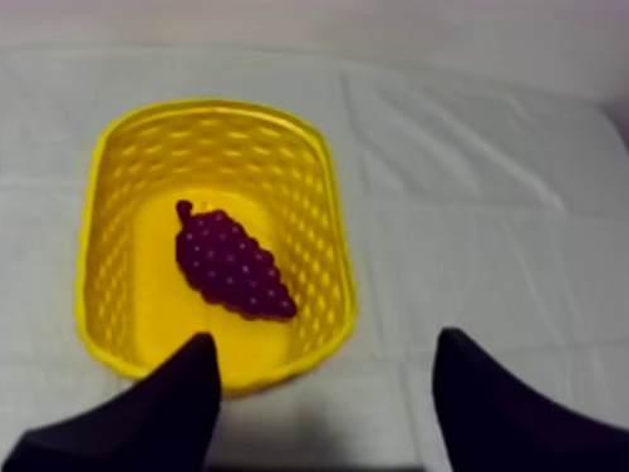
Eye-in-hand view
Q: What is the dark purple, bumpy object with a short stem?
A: It is a toy bunch of grapes.
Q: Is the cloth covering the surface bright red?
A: No, it is white or pale grey.
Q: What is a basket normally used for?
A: Holding or carrying items.
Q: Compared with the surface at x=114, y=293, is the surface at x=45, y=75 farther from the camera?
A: Yes
